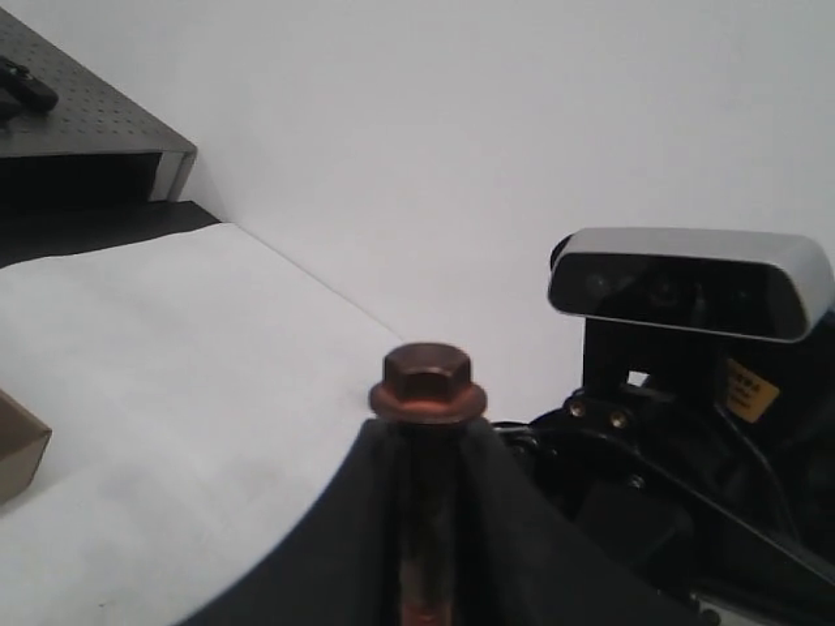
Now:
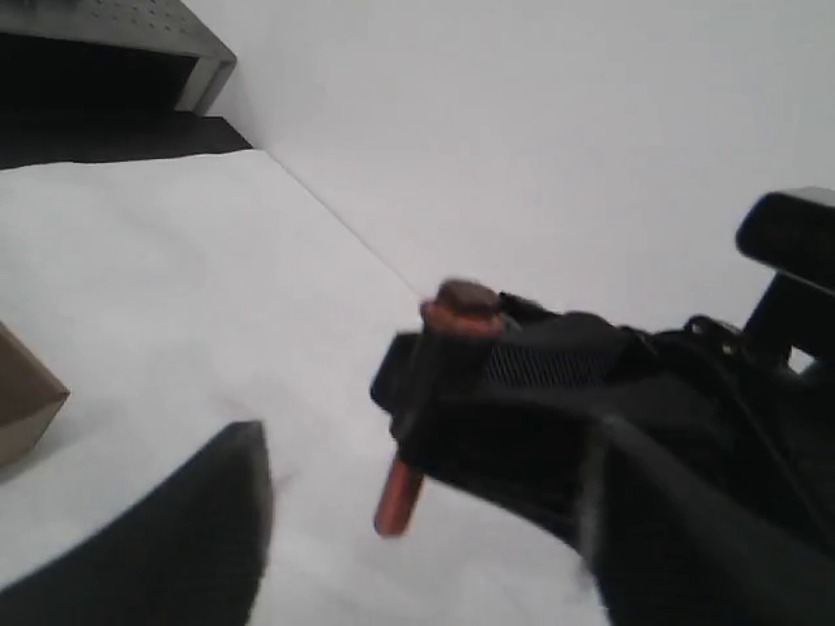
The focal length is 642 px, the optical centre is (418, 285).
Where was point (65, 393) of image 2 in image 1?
[48, 431]
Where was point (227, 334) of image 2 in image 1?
[200, 381]
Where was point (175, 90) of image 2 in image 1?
[147, 184]
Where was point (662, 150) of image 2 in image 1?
[569, 164]
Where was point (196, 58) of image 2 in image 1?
[159, 153]
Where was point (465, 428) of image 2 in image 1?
moved
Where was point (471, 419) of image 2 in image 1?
moved
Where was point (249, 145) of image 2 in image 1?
[218, 220]
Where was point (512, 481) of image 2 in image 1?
moved
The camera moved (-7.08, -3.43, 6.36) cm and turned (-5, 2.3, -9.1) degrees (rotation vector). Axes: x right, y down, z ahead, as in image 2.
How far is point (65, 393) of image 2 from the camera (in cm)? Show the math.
Same point in image 1: (48, 431)
Lens distortion: small
With the camera's turn undone = (48, 431) rotated by (5, -2.3, 9.1) degrees = (3, 313)
Parallax in y = 313 - 393 = -80 px
Pixels from centre = 313 - 285 = 28 px
Depth = (focal length × move down - pixels from centre × move ahead) / parallax = (642 × (-3.43) - 28 × 6.36) / (-80) = (-2202.06 - 178.08) / (-80) = -2380.14 / (-80) = 29.8 cm
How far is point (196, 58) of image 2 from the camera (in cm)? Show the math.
Same point in image 1: (159, 153)
Lens distortion: small
With the camera's turn undone = (159, 153) rotated by (5, -2.3, 9.1) degrees = (152, 47)
Parallax in x = 152 - 196 = -44 px
Pixels from centre = 152 - 418 = -266 px
Depth = (focal length × move right - pixels from centre × move ahead) / parallax = (642 × (-7.08) - (-266) × 6.36) / (-44) = (-4545.36 - (-1691.76)) / (-44) = -2853.6 / (-44) = 64.9 cm
